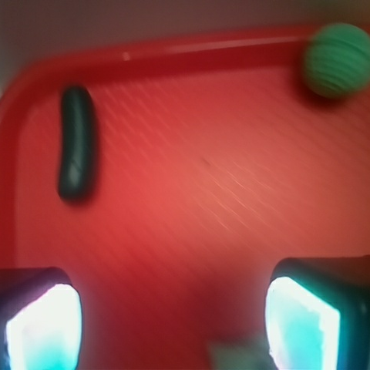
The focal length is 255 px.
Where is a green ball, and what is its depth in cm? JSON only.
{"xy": [341, 59], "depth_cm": 12.9}
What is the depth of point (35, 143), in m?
0.179
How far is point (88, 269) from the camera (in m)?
0.160
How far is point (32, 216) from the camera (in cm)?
17.1
